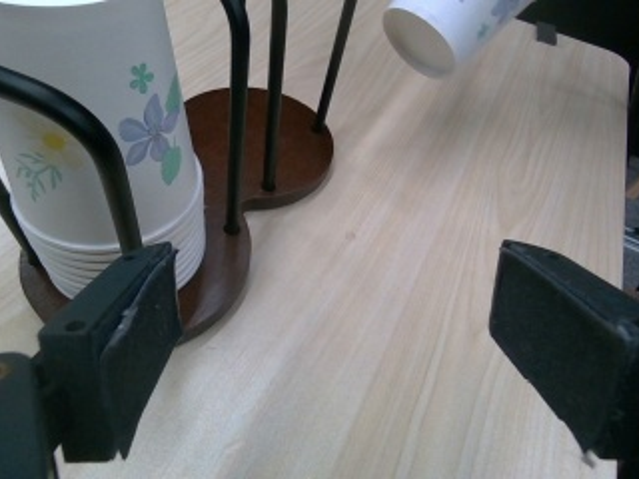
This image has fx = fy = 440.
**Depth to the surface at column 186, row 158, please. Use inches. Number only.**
6.2

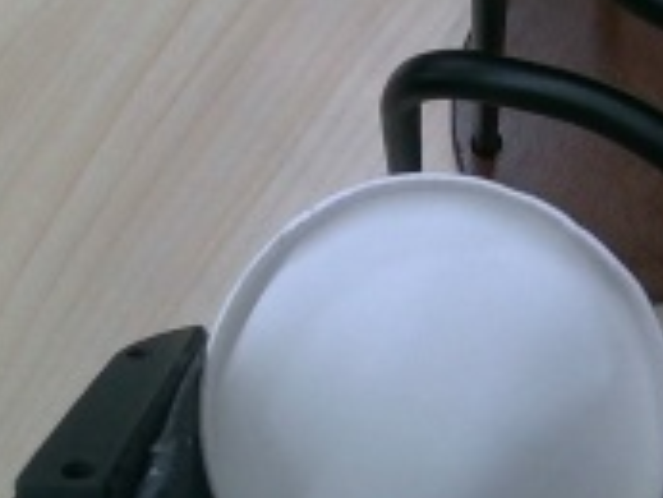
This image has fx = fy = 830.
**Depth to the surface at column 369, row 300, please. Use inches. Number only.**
3.4

